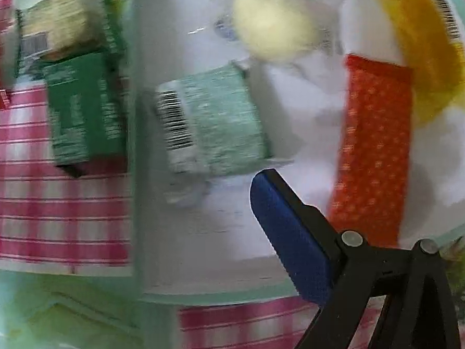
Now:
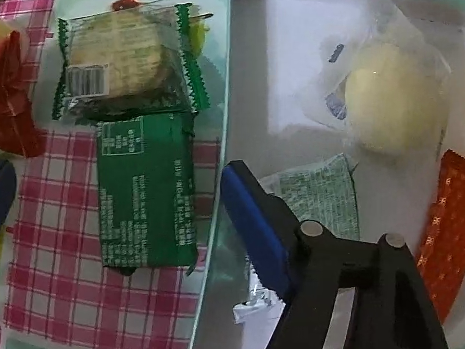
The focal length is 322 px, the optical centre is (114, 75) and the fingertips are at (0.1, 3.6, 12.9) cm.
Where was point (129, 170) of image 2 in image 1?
[67, 92]
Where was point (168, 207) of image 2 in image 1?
[98, 112]
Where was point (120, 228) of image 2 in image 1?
[65, 134]
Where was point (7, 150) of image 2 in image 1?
out of view
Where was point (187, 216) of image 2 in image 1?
[112, 117]
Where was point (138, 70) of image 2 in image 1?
[71, 30]
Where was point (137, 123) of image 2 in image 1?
[72, 62]
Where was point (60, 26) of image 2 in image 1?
[17, 15]
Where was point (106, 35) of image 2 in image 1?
[48, 12]
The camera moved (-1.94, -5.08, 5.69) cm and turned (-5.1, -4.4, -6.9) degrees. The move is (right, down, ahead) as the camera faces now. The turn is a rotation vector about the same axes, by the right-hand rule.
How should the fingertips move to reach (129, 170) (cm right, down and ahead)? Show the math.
Same point in image 1: (67, 92)
Lens distortion: small
Corrected for the turn = (67, 92) rotated by (5.1, 4.4, 6.9) degrees = (92, 59)
Parallax in y = 59 - 170 = -111 px
Pixels from centre = 59 - 75 = -16 px
Depth = (focal length · move down - pixels from centre · move ahead) / parallax = (322 · (-5.08) - (-16) · 5.69) / (-111) = (-1635.76 - (-91.04)) / (-111) = -1544.72 / (-111) = 13.9 cm
Right of the camera ≈ 0.6 cm
Down from the camera ≈ 4.3 cm
Offset = (right, down, depth) - fingertips = (0.6, 4.3, 13.9) - (0.1, 3.6, 12.9) = (0.5, 0.7, 1.0) cm
Would the fingertips close on that exact spot? maybe
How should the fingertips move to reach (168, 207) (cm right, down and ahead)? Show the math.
Same point in image 1: (98, 112)
Lens distortion: too large to triangulate
Depth ≈ 12.6 cm
Right of the camera ≈ 2.3 cm
Down from the camera ≈ 5.5 cm
Offset = (right, down, depth) - fingertips = (2.3, 5.5, 12.6) - (0.1, 3.6, 12.9) = (2.2, 1.9, -0.3) cm
Would the fingertips close on that exact spot? maybe
